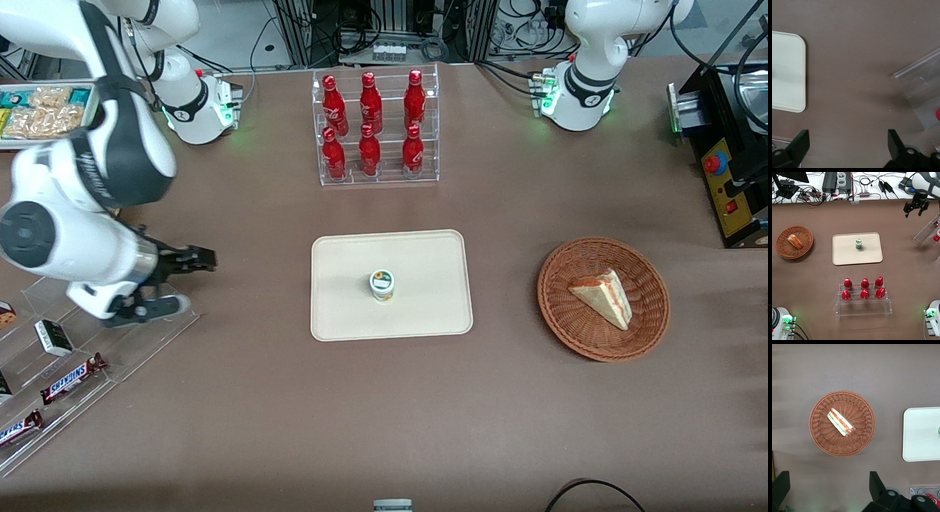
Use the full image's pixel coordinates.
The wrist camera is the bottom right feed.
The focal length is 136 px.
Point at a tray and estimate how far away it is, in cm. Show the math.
Position in the image: (924, 435)
Opposite edges: (927, 407), (927, 460)
Size in the image = 460 − 407 = 53 px
True size ≈ 26.0 cm
Depth = focal length × true size ÷ size in the image = 136 × 26.0 ÷ 53 = 66.7 cm
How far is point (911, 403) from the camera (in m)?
0.625
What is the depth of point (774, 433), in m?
0.633
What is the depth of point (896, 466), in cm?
67.2
